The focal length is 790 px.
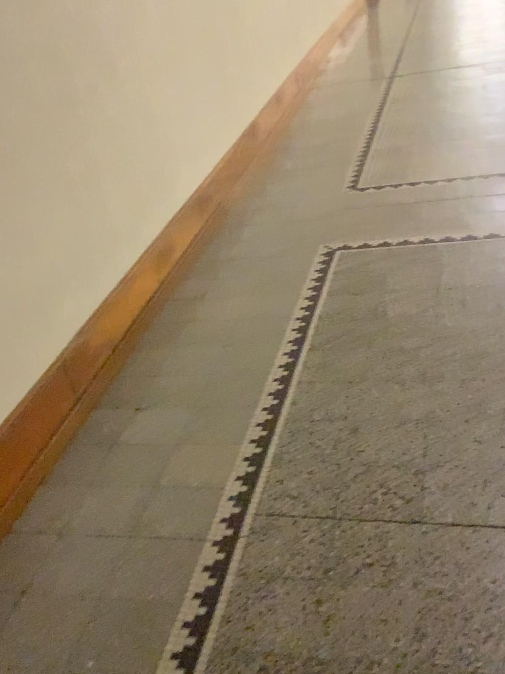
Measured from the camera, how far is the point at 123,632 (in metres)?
1.72

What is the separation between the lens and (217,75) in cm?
411

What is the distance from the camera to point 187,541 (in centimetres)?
193

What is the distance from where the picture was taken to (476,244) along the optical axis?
3192mm

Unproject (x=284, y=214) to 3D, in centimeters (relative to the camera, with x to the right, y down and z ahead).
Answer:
(15, -59, 382)

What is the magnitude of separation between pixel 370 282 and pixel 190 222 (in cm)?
100

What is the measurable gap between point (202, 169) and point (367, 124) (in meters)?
1.48

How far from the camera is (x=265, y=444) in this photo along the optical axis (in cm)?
224

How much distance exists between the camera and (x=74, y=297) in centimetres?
257

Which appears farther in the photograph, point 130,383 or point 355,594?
point 130,383

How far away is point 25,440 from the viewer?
222 centimetres

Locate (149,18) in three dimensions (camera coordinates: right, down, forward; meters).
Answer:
(-0.42, -1.30, 3.23)

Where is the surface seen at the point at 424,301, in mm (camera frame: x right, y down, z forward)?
(601, -126, 2834)

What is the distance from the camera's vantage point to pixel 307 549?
185 cm

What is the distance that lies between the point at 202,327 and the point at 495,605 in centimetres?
157

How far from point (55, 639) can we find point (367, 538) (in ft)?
2.41

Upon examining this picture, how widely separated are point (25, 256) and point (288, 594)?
122cm

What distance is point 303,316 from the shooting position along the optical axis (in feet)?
9.41

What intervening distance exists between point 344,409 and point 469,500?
515mm
